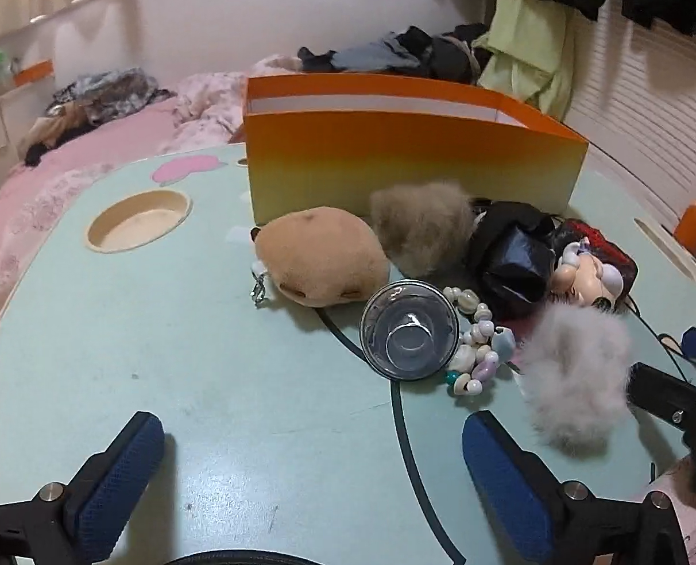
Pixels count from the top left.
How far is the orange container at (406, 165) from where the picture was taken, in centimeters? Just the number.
18.6

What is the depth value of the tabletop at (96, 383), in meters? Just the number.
0.112

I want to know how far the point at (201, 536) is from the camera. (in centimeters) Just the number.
7.7

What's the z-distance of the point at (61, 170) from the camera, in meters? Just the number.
0.699

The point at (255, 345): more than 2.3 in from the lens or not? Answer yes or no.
yes

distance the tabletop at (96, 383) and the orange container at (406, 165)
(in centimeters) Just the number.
18.5

